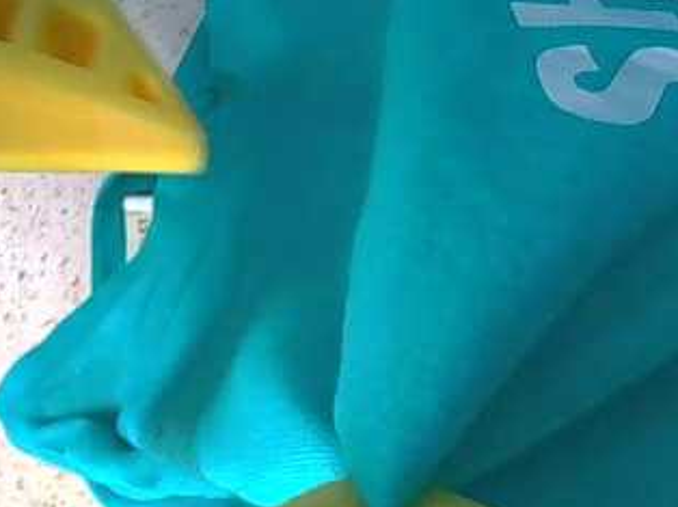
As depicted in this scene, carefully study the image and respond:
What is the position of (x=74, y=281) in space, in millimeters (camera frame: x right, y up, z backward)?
(-95, -10, -309)

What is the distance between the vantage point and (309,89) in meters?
0.238

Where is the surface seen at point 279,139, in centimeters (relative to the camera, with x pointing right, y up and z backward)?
(-1.6, 3.2, -23.6)

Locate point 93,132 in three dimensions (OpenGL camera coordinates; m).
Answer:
(-0.044, 0.022, -0.152)

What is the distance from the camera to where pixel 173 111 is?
0.149 meters

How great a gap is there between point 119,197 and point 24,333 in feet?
0.206

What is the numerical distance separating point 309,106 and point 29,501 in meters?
0.167

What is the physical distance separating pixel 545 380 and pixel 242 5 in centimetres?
16.2

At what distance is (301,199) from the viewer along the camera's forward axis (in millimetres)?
224

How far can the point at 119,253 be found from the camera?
0.288 meters

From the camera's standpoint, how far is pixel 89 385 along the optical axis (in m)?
0.250

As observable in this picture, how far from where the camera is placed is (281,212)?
0.225 metres

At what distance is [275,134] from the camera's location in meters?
0.237

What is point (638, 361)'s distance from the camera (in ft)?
0.501

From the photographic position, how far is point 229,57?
25.4 cm

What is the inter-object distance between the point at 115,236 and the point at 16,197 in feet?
0.215
